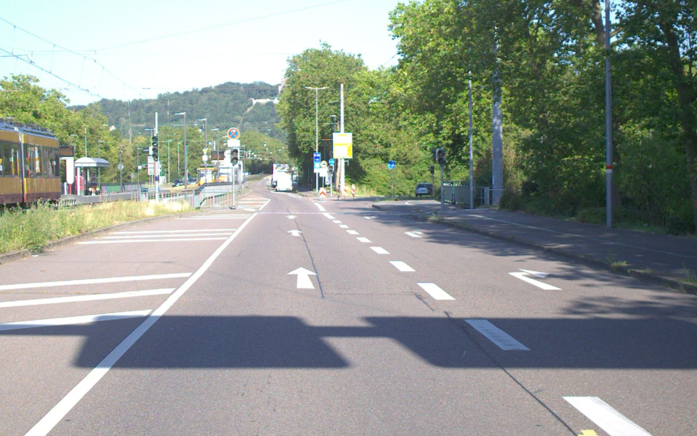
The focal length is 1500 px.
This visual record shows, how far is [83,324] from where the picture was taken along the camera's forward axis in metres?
15.4

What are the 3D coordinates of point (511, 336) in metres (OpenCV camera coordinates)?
(1.64, 1.18, 15.11)

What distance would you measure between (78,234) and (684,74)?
1562cm

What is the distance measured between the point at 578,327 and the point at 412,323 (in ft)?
5.87

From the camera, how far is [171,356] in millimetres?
12802

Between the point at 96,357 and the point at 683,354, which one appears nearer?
the point at 96,357

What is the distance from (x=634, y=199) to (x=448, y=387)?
3654 centimetres

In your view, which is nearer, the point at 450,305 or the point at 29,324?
the point at 29,324

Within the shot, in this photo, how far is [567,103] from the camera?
54958 mm

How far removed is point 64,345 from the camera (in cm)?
1332

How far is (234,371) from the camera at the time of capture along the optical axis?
1186cm

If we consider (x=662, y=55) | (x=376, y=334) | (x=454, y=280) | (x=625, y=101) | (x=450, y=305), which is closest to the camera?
(x=376, y=334)

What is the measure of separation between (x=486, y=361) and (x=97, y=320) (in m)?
4.86

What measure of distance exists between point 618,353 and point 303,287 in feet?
27.7

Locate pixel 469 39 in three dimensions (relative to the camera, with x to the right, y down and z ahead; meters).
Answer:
(3.85, -5.66, 47.69)

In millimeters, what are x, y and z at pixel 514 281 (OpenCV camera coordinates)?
(2598, 993, 23545)

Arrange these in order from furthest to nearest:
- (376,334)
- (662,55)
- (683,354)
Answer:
(662,55) > (376,334) > (683,354)

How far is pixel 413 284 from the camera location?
22540 millimetres

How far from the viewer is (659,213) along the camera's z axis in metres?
43.5

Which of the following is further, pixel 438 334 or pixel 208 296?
pixel 208 296

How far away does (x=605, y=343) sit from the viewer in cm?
1455

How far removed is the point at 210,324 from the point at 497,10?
3226 cm

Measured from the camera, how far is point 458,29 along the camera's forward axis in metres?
47.3
